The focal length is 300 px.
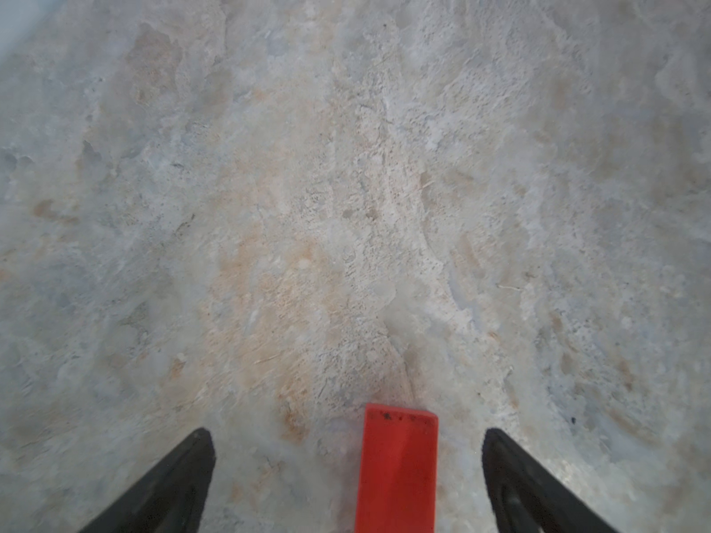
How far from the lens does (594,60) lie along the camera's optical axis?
0.600 feet

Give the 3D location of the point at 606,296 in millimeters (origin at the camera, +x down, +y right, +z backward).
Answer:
(13, 120, -146)

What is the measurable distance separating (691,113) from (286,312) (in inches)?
9.64

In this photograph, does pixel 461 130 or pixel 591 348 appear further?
pixel 461 130

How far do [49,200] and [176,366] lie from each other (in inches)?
4.80

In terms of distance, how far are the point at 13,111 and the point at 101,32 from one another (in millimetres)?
73

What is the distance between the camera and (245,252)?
0.511ft

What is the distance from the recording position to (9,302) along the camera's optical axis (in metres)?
0.15

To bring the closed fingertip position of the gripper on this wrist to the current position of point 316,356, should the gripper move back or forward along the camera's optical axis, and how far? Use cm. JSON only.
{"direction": "forward", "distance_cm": 4.7}

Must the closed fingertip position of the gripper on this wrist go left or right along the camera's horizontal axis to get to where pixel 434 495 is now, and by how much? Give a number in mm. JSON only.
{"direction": "right", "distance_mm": 32}

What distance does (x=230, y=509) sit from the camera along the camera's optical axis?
125 mm

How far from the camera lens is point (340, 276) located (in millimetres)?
151

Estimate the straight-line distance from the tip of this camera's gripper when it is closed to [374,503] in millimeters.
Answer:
39

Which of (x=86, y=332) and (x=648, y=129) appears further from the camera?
(x=648, y=129)

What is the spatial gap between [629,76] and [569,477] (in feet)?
0.68

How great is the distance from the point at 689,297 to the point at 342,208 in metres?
0.17

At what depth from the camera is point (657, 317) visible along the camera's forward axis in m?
0.14

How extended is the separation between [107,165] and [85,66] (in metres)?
0.08

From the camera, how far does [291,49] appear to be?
7.53 inches

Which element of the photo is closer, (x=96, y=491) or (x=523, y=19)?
(x=96, y=491)

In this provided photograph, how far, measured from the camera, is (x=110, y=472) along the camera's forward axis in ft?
0.42

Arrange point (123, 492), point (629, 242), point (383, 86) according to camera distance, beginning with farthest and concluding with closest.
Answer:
1. point (383, 86)
2. point (629, 242)
3. point (123, 492)

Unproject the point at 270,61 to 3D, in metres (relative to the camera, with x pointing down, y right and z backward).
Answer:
(-0.121, -0.054, -0.189)

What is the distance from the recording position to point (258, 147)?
17.3cm

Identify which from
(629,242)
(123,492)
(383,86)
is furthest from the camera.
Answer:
(383,86)

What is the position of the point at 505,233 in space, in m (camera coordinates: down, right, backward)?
(-0.016, 0.077, -0.155)

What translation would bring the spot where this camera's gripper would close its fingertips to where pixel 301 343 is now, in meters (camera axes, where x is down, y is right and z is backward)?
(-0.017, -0.024, -0.048)
